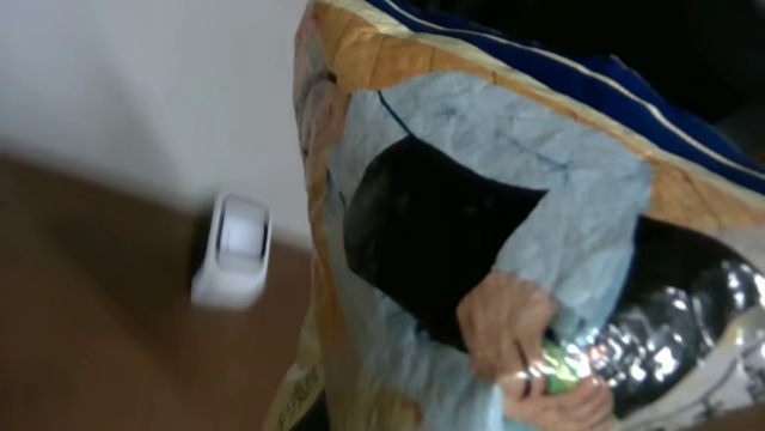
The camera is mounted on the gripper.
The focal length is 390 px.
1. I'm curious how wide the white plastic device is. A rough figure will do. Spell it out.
eighty-six millimetres
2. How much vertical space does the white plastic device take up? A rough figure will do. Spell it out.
eighty-six millimetres
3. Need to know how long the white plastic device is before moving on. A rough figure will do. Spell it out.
one hundred fifty-six millimetres
